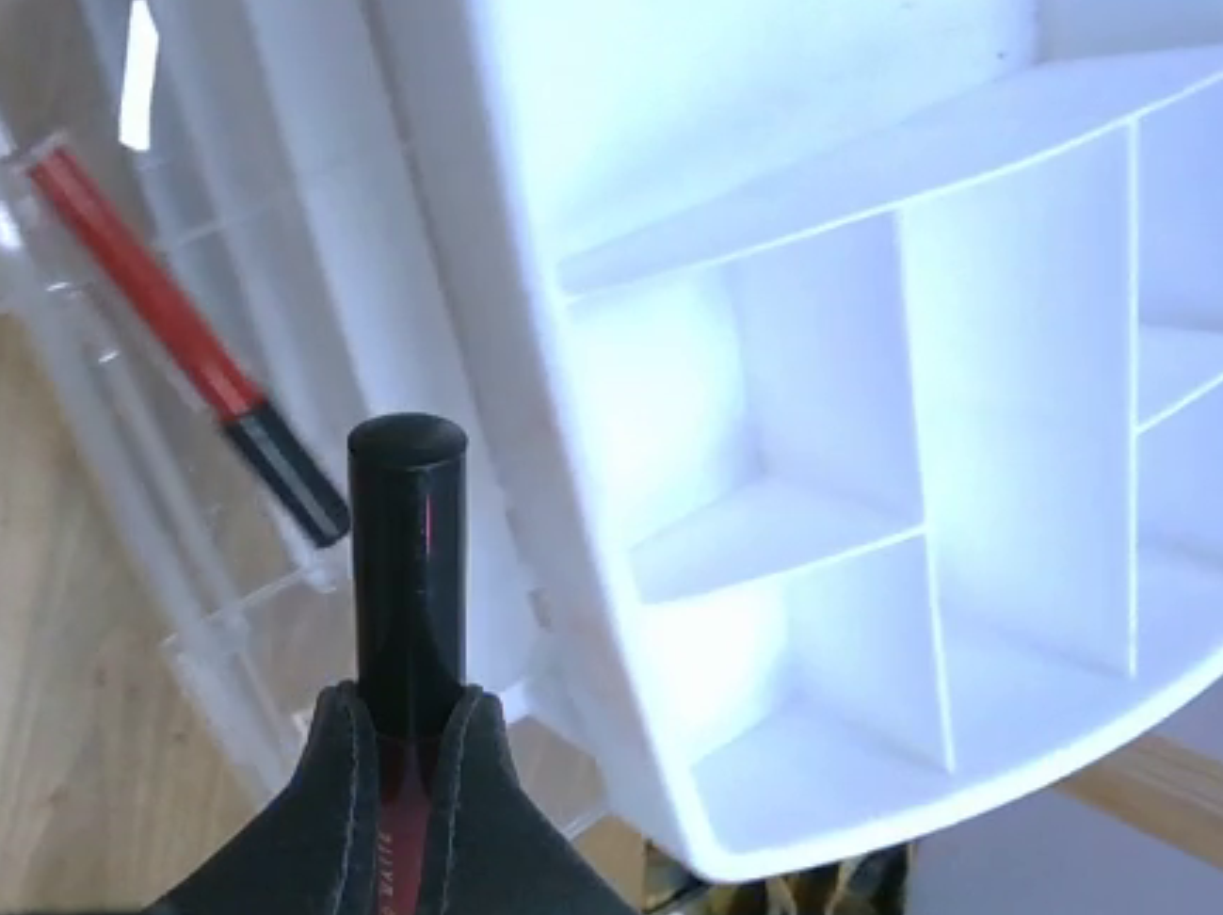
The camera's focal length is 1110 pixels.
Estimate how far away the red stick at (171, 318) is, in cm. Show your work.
Physical size ≈ 10.2 cm
Endpoints: (39, 146), (340, 538)
Size in pixels = √((340 - 39)² + (538 - 146)²) = 494 px
Distance from the camera = focal length · physical size / size in pixels = 1110 · 10.2 / 494 = 22.9 cm
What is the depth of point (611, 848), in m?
0.55
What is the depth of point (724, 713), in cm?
26.1
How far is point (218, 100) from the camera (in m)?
0.36
